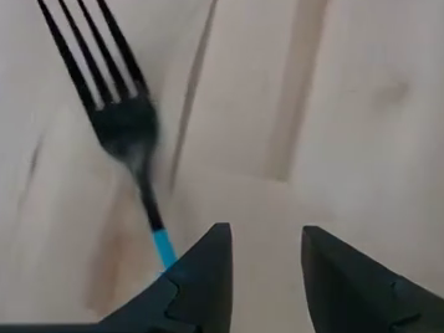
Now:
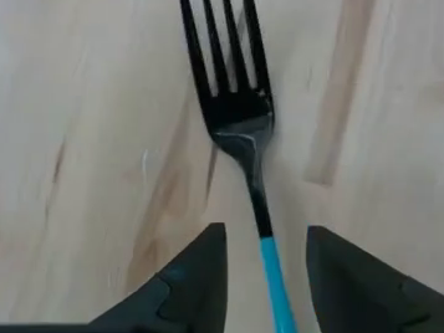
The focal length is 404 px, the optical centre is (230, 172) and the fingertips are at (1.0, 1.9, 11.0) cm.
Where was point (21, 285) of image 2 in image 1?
out of view
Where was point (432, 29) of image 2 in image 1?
[380, 36]
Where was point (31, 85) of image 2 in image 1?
[16, 88]
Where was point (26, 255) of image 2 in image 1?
out of view
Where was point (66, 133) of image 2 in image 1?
[43, 131]
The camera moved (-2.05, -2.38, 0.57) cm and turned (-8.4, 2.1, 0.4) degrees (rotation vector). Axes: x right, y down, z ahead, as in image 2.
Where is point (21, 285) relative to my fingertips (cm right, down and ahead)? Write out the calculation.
Match in image 1: out of view, so can't triangulate
Depth ≈ 15.0 cm
Right of the camera = (x - centre x) · depth / focal length = (21 - 230) · 15.0 / 404 = -7.8 cm
Down from the camera = (y - centre y) · depth / focal length = (285 - 172) · 15.0 / 404 = 4.2 cm
From the fingertips = (right, down, depth) - fingertips = (-7.8, 4.2, 15.0) - (1.0, 1.9, 11.0) = (-8.8, 2.3, 4.0) cm
Would closing now pinch that exact spot? no
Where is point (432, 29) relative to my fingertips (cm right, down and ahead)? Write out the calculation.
Match in image 1: (380, 36)
Lens distortion: small
Corrected for the turn = (380, 36) rotated by (8.4, -2.1, -0.4) degrees = (371, -33)
Parallax in y = -33 - 29 = -62 px
Pixels from centre = -33 - 172 = -205 px
Depth = (focal length · move down - pixels from centre · move ahead) / parallax = (404 · (-2.38) - (-205) · 0.57) / (-62) = (-961.52 - (-116.85)) / (-62) = -844.67 / (-62) = 13.6 cm
Right of the camera = (x - centre x) · depth / focal length = (432 - 230) · 13.6 / 404 = 6.8 cm
Down from the camera = (y - centre y) · depth / focal length = (29 - 172) · 13.6 / 404 = -4.8 cm
From the fingertips = (right, down, depth) - fingertips = (6.8, -4.8, 13.6) - (1.0, 1.9, 11.0) = (5.8, -6.7, 2.6) cm
Would closing now pinch that exact spot? no
